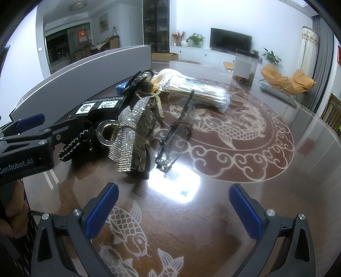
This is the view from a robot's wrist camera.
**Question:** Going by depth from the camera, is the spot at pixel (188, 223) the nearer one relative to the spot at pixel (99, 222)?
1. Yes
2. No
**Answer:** 2

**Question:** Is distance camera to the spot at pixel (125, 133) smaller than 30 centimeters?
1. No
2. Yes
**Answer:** 2

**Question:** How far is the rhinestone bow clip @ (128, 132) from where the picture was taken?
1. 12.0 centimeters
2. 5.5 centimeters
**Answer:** 1

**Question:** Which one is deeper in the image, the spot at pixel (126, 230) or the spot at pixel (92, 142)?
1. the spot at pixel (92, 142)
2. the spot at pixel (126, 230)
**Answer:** 1

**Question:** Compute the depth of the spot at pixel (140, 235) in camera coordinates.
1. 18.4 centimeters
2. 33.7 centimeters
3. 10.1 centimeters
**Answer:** 3

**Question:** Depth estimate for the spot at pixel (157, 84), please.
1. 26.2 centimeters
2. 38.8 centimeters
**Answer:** 1

